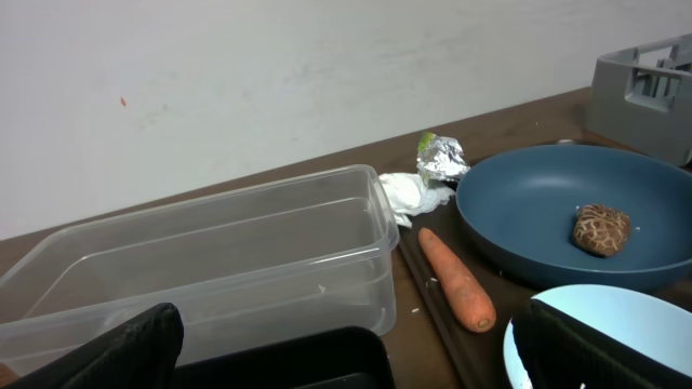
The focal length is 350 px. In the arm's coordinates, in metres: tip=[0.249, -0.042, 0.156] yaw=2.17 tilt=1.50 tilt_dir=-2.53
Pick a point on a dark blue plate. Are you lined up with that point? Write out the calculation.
Dark blue plate: at (522, 190)
Going straight down, the gripper lands: below the picture
Gap right in the picture ≈ 0.173 m
Gap up in the picture ≈ 0.276 m
Picture right, in the arm's axes = (cos(yaw), sin(yaw)) = (cos(2.17), sin(2.17)) = (-0.564, 0.826)
Picture up, in the arm's axes = (-sin(yaw), cos(yaw)) = (-0.826, -0.564)
Move = gap right × picture right + gap up × picture up = 0.173 × (-0.564, 0.826) + 0.276 × (-0.826, -0.564) = (-0.326, -0.013) m
New position = tip + move = (0.249, -0.042) + (-0.326, -0.013) = (-0.077, -0.055) m
Distance to move = √((-0.326)² + (-0.013)²) = 0.326 m
Lined up (within 0.02 m)? 0.326 ≥ 0.02, so no
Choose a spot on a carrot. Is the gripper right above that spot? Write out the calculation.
Carrot: at (467, 296)
Going straight down, the gripper lands: below the picture
Gap right in the picture ≈ 0.069 m
Gap up in the picture ≈ 0.124 m
Picture right, in the arm's axes = (cos(yaw), sin(yaw)) = (cos(2.17), sin(2.17)) = (-0.564, 0.826)
Picture up, in the arm's axes = (-sin(yaw), cos(yaw)) = (-0.826, -0.564)
Move = gap right × picture right + gap up × picture up = 0.069 × (-0.564, 0.826) + 0.124 × (-0.826, -0.564) = (-0.141, -0.013) m
New position = tip + move = (0.249, -0.042) + (-0.141, -0.013) = (0.108, -0.055) m
Distance to move = √((-0.141)² + (-0.013)²) = 0.142 m
Lined up (within 0.02 m)? 0.142 ≥ 0.02, so no
